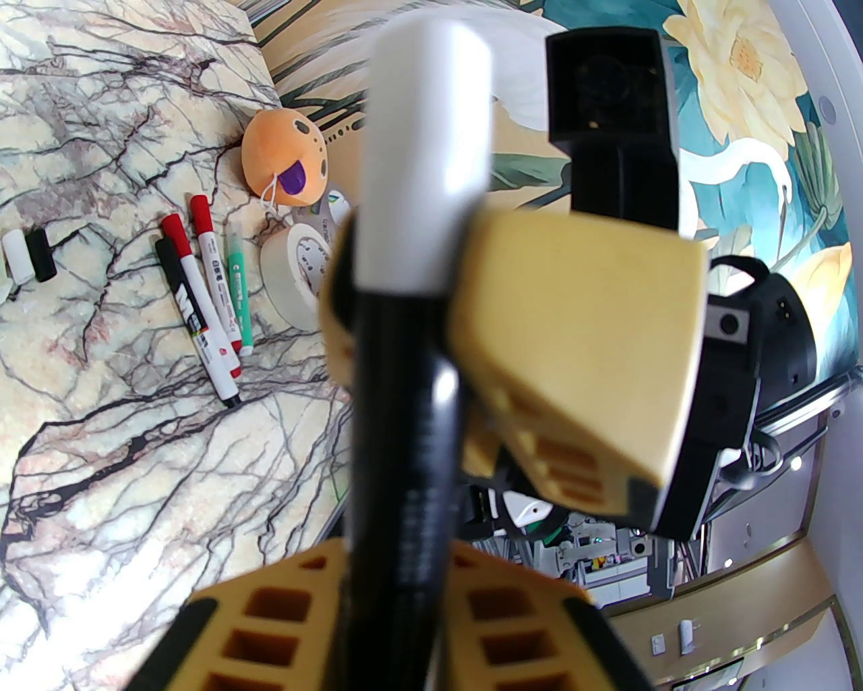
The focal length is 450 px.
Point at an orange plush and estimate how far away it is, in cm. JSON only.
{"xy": [283, 158], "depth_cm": 41.9}
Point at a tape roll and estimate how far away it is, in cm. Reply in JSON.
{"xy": [292, 270], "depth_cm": 44.3}
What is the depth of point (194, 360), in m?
0.328
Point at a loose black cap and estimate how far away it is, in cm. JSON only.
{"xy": [42, 254], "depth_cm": 20.4}
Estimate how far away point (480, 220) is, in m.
0.048
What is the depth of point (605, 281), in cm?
4.7
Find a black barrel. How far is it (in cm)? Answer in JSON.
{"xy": [398, 438], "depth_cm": 5.0}
